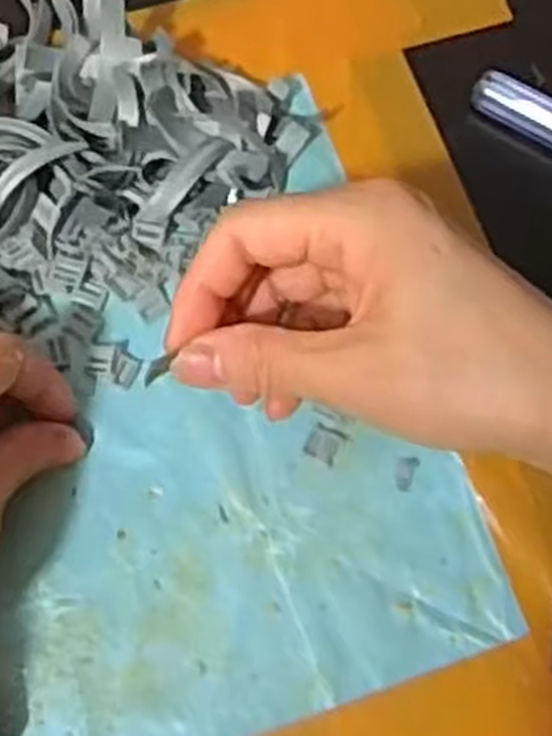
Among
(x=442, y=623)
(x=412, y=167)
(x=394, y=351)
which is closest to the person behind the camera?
(x=394, y=351)

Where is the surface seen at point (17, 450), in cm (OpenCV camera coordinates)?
(-8.7, 2.8, 33.7)

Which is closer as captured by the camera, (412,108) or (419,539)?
(419,539)

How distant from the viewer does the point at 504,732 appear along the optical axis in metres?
0.335

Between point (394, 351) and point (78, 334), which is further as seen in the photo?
point (78, 334)

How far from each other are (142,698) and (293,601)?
0.060m

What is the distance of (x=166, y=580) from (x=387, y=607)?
75mm

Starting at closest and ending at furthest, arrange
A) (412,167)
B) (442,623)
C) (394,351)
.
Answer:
(394,351)
(442,623)
(412,167)

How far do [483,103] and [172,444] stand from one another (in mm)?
184

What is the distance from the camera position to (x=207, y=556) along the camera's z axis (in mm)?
351

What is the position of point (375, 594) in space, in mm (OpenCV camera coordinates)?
(33, 77, 348)

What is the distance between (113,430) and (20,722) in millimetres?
103

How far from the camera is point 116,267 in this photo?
1.237 feet

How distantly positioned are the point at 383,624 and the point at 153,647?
0.078m

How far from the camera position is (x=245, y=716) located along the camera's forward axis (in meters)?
0.336

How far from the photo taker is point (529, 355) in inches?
10.89

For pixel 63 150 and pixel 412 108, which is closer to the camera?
pixel 63 150

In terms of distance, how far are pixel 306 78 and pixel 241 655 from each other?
0.225 metres

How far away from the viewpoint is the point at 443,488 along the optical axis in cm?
36.1

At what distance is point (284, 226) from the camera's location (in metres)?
0.295

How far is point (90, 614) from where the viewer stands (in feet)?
1.127

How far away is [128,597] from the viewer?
346 mm

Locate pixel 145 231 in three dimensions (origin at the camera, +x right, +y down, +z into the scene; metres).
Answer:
(-0.049, -0.051, 0.378)
